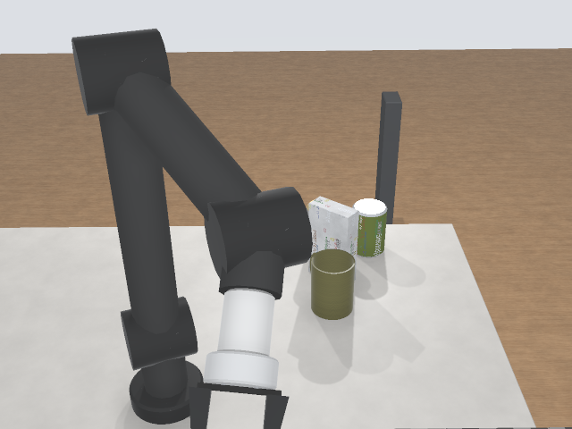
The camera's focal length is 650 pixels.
Q: At what distance from the camera does the mug seen at (332, 286) appear (metres)? Answer in a sentence.
A: It's about 1.19 meters away.
Q: I want to know how far the can seen at (371, 227) is from the camera. Answer in metres. Tell me briefly.
A: Looks like 1.37 meters.
Q: Figure out whether the surface at (329, 222) or the surface at (186, 413) is nearer the camera. Answer in a sentence.
A: The surface at (186, 413) is in front.
Q: Quick one: depth of the surface at (503, 374) (metres)? Answer in a sentence.
A: Its depth is about 1.10 meters.
Q: Is the surface at (122, 104) in excess of 1 meter from the lens? (Y/N)
A: N
Q: Give the 3D distance separating the surface at (174, 239) and the can seen at (371, 227). Answer in metres. Tell me briefly.
A: Straight line: 0.45 meters.
Q: Checking: how far is the surface at (174, 239) from my camera right now (metres)? Tell me briefly.
A: 1.48 meters, roughly.
Q: How far off is the surface at (107, 258) from whoever took this picture (metres)? Answer in a sentence.
A: The camera is 1.42 meters from the surface at (107, 258).
